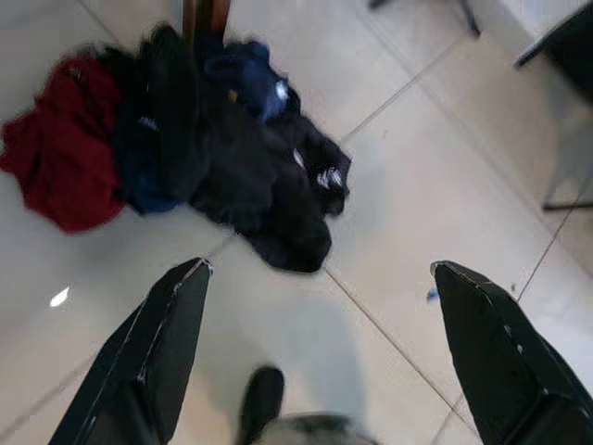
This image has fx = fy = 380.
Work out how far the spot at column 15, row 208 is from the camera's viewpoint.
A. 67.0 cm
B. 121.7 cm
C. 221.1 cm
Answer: A
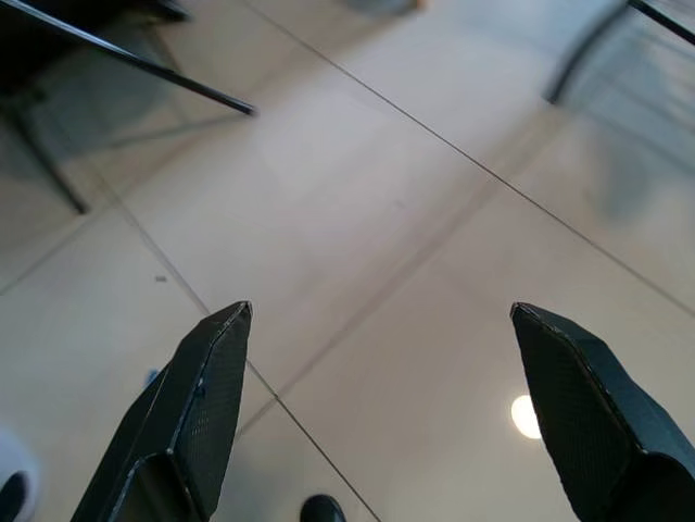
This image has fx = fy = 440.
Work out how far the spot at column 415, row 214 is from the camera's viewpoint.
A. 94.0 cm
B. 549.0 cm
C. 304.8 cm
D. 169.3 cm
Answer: A
